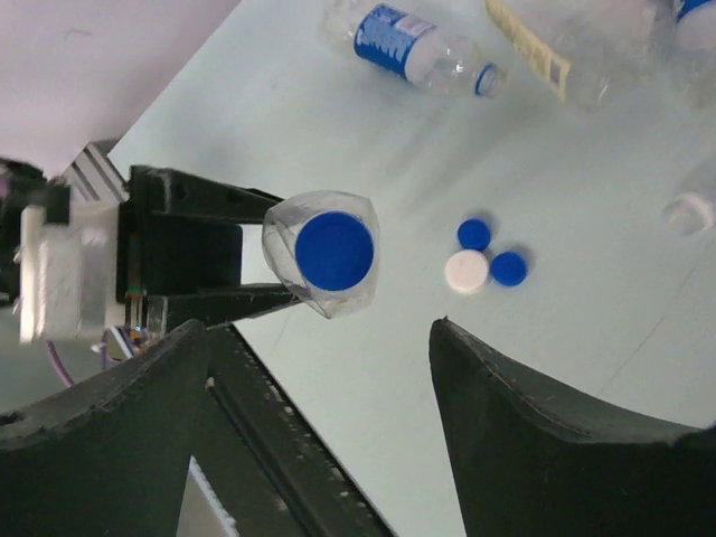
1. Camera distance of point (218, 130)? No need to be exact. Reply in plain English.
In camera coordinates, point (218, 130) has a depth of 63 cm.
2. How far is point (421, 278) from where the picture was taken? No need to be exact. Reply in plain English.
From the lens, point (421, 278) is about 47 cm away.
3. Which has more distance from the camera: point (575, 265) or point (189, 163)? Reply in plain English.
From the camera's viewpoint, the farther of point (189, 163) and point (575, 265) is point (189, 163).
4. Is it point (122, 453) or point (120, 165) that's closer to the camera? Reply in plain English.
Of point (120, 165) and point (122, 453), the one nearer the lens is point (122, 453).
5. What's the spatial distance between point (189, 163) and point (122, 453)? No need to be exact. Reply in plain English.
The vector from point (189, 163) to point (122, 453) has a length of 60 cm.
